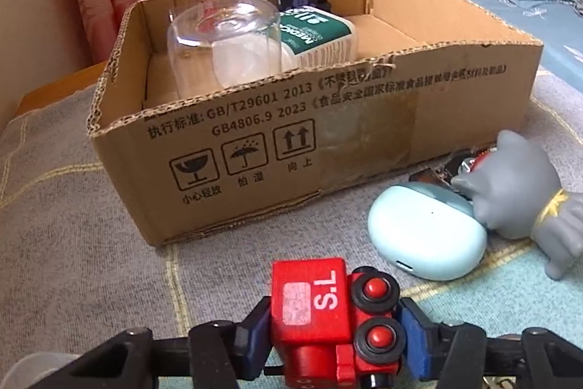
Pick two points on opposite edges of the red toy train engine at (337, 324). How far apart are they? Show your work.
Actual size ≈ 4.8 cm
Opposite edges: (335, 387), (340, 258)
Size in the image = sqrt((340 - 335)^2 + (387 - 258)^2) = 129 px
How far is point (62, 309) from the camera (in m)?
0.16
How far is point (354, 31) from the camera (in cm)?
24.2
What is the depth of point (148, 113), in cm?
13.4
